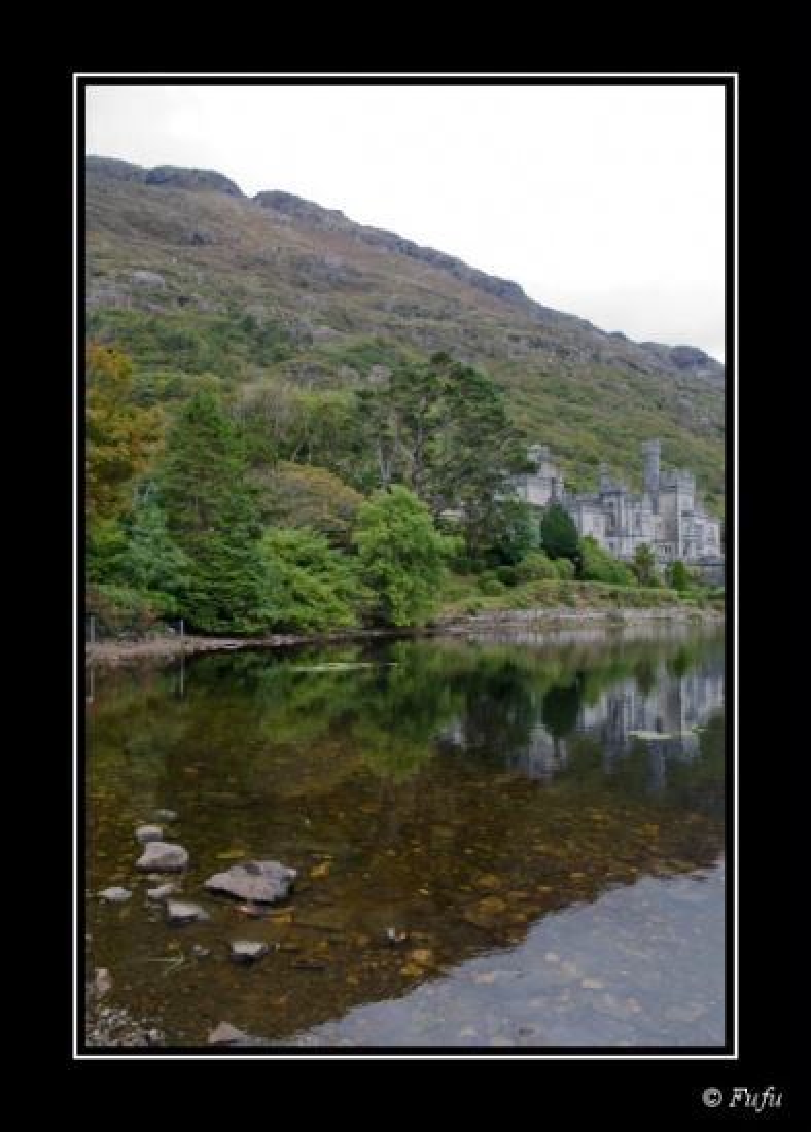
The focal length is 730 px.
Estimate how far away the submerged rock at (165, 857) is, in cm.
419.9
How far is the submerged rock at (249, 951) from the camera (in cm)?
325.8
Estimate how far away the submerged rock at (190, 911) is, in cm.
358.4
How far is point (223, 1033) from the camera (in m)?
2.701
